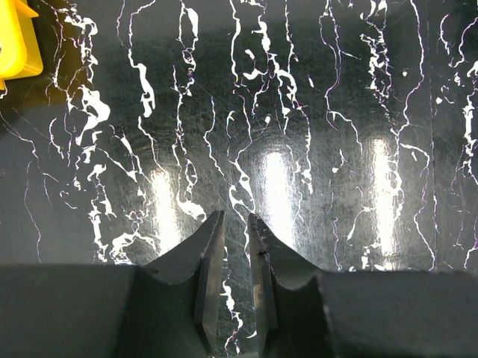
**Question:** How far to the left or right of where the gripper is pointing is the yellow tray at (15, 45)? Answer in millimetres.
**Answer:** 174 left

**Question:** Robot, how far forward along the gripper's pointing direction is the yellow tray at (15, 45) from your fingertips? Answer in millimetres. Just the number.
**Answer:** 144

